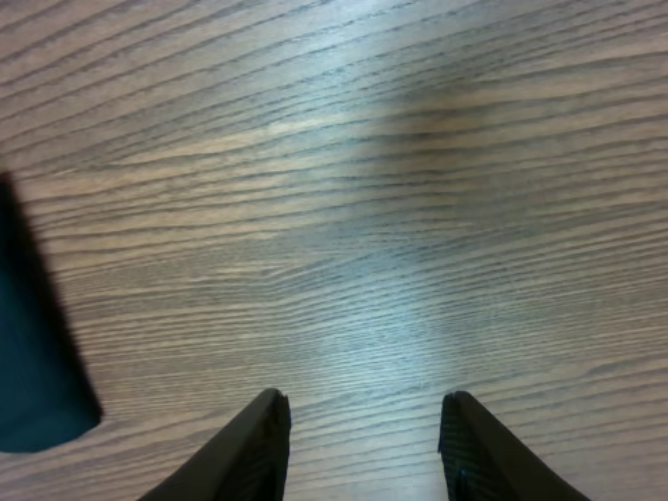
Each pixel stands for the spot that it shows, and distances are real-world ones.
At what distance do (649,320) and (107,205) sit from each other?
29.2 cm

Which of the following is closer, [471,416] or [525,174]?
[471,416]

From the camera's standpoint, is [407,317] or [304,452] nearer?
[407,317]

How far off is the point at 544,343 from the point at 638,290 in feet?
0.178

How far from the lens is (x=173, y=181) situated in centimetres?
23.3

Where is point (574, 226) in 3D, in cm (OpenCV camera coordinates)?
(11.7, -1.2, 21.2)

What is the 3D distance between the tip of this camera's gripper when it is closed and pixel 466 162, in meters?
0.147

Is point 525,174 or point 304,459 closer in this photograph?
point 525,174

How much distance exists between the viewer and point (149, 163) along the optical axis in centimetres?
23.1

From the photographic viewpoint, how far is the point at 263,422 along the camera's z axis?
8.0cm

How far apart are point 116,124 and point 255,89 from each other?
0.238 ft

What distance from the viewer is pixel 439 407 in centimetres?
27.1

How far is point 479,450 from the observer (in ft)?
0.220

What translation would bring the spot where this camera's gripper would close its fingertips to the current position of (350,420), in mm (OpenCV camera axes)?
(4, 73, 190)

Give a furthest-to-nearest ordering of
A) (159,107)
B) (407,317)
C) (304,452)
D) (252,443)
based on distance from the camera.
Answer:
1. (304,452)
2. (407,317)
3. (159,107)
4. (252,443)

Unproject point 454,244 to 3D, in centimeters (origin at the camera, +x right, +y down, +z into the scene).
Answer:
(6.1, -0.3, 22.5)

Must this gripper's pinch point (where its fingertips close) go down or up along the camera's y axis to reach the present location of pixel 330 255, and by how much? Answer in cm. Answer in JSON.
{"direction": "up", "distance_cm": 3.2}

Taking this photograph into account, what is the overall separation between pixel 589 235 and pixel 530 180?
0.139ft

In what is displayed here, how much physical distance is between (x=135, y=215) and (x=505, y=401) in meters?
0.234

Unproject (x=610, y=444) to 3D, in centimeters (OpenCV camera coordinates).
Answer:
(17.0, 11.9, 26.5)

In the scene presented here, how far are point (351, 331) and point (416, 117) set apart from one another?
0.401 feet

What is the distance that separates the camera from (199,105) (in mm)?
215

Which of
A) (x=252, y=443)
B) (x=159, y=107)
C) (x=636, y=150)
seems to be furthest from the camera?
(x=159, y=107)

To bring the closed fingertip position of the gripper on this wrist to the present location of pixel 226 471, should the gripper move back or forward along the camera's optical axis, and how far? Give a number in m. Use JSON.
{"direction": "back", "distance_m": 0.033}

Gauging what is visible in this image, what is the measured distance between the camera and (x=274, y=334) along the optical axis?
264mm

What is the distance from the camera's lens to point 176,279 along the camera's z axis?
0.257 meters

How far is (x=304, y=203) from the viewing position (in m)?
0.228
